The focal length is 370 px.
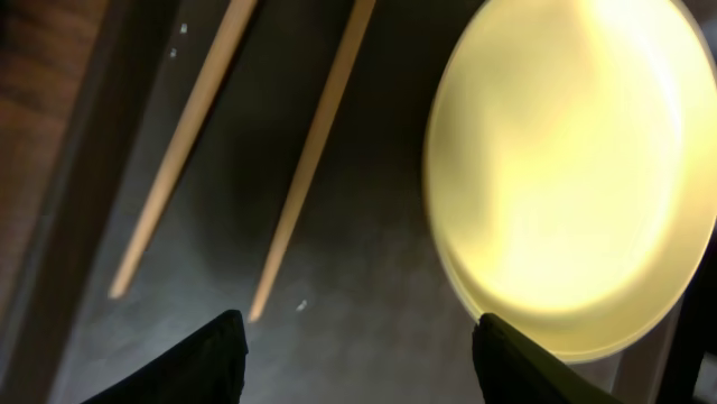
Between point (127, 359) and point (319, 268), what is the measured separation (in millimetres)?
77

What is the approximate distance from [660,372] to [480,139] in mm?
195

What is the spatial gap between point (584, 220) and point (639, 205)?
4.1 centimetres

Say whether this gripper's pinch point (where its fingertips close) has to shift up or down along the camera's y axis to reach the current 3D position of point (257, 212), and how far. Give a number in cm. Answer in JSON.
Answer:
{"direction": "up", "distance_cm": 3.0}

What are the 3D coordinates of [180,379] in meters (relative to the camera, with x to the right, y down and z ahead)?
(-0.032, 0.031, 0.063)

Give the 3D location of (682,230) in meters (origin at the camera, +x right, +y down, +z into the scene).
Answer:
(0.180, 0.016, 0.201)

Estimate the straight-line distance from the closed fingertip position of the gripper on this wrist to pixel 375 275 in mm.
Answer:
66

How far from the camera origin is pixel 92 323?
5.01 inches

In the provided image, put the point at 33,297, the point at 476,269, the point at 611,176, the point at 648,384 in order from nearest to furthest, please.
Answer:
the point at 33,297
the point at 476,269
the point at 611,176
the point at 648,384

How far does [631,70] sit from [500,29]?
0.086 metres

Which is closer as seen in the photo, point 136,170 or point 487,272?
point 136,170

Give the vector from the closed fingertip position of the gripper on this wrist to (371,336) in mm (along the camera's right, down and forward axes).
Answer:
(5, 26, 67)

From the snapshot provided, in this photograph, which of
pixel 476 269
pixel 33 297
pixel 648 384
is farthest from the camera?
pixel 648 384

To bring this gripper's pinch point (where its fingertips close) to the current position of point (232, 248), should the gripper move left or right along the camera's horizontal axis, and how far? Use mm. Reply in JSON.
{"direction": "left", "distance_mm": 49}

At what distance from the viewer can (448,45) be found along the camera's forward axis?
163 mm

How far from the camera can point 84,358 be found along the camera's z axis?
0.418 ft

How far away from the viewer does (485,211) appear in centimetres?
17.1

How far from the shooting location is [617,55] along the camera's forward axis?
0.188 metres

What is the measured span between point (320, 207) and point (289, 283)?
0.034 m

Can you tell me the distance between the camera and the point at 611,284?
0.198 meters

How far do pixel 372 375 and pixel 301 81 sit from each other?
0.429ft

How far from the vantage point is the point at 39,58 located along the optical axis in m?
0.117

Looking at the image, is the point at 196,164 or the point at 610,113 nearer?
the point at 196,164

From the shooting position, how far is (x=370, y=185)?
15.6 centimetres

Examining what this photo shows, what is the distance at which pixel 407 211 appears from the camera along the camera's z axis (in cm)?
16.3

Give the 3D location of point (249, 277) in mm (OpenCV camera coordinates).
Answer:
(-44, 30, 143)
